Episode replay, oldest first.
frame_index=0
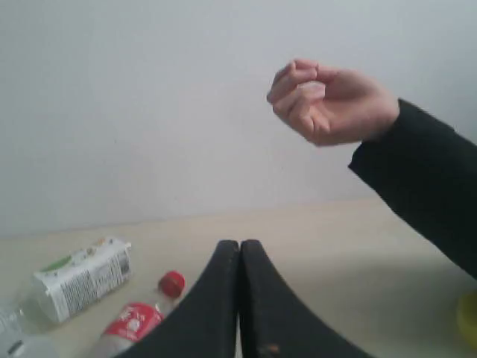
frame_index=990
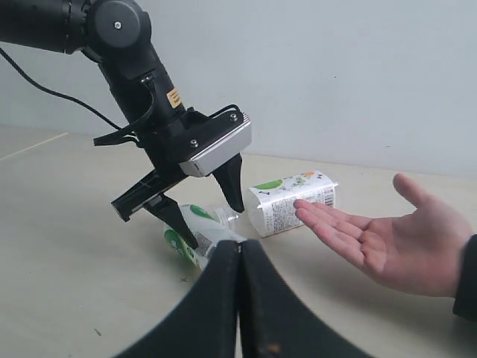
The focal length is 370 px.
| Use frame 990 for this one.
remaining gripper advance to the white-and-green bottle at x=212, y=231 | 11 inches |
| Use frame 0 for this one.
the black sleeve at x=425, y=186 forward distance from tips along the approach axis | 8 inches |
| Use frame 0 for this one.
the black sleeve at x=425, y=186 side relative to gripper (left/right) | Right |
